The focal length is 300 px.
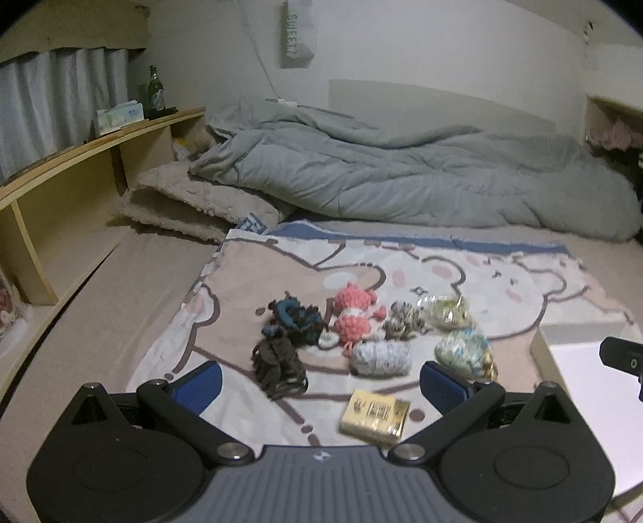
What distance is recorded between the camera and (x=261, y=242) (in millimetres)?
635

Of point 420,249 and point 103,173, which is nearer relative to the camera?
point 420,249

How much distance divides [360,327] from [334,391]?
10.3cm

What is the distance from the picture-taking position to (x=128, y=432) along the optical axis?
0.058m

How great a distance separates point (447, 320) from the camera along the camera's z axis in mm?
448

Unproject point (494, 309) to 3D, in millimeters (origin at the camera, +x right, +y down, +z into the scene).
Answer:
(333, 29, 506)

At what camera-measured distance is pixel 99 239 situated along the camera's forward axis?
26.77 inches

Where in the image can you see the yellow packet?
[375, 410]

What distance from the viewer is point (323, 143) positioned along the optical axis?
34.40 inches

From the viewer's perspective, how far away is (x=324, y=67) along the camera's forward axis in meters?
0.991

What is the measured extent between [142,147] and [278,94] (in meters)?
0.606

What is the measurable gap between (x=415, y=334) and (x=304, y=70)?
115.9 cm

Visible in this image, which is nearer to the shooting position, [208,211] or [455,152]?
[208,211]

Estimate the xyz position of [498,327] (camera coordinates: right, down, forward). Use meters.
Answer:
(0.315, 0.060, 0.466)

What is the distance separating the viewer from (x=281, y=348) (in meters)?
0.393

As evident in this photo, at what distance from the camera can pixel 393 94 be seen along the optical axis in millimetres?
1037

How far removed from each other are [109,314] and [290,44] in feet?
3.645

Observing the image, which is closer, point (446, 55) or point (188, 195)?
point (188, 195)
